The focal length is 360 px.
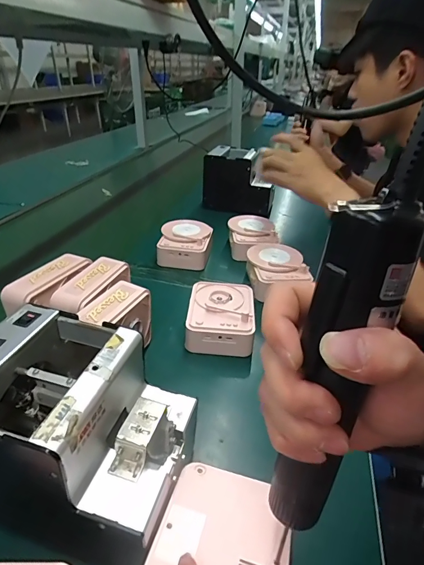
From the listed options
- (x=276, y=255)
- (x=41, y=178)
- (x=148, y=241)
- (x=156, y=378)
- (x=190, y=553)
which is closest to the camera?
(x=190, y=553)

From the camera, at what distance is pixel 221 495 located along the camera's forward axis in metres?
0.30

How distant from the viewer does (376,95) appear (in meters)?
0.69

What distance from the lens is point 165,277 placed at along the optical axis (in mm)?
683

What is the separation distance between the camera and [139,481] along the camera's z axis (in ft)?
0.92

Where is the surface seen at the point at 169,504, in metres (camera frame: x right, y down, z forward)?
(-0.034, 0.180, 0.293)

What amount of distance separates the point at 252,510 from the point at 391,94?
0.70m

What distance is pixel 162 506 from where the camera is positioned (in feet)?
0.91

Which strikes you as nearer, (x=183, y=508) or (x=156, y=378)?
(x=183, y=508)

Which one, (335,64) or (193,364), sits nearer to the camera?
(193,364)

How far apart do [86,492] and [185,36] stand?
101.8 centimetres

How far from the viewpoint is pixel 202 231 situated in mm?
754

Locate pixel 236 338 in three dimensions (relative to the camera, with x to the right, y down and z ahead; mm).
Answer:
(34, 77, 498)

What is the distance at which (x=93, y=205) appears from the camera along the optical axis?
4.804 ft

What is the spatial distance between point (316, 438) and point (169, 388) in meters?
0.32

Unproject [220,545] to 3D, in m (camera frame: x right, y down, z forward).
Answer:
(0.006, 0.194, 0.268)

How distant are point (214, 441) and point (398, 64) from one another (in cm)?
65.1

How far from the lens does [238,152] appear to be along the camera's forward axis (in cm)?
100.7

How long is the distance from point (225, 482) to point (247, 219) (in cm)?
59.6

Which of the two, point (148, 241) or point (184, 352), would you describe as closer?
point (184, 352)

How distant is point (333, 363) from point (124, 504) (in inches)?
8.16

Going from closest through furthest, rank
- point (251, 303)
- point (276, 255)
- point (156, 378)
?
1. point (156, 378)
2. point (251, 303)
3. point (276, 255)

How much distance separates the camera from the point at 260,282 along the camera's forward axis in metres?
0.62
